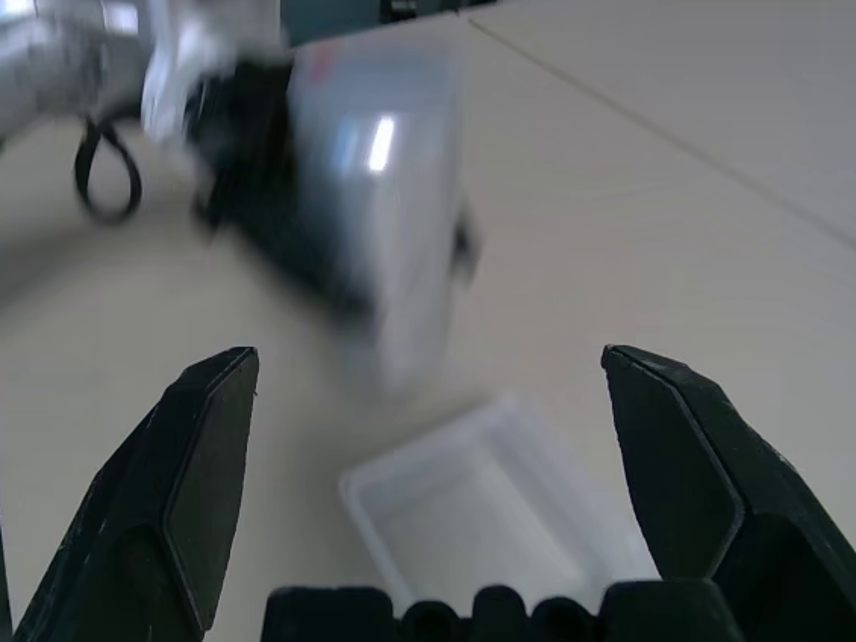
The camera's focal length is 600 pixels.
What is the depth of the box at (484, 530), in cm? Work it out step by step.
Physical size ≈ 11.0 cm
Endpoints: (385, 583), (576, 483)
Apparent size = sqrt((576 - 385)^2 + (583 - 483)^2) = 216 px
Depth = focal length * physical size / apparent size = 600 * 11.0 / 216 = 30.6 cm
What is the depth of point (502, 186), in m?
0.520
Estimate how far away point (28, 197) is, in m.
0.529
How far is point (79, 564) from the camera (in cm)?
7.2
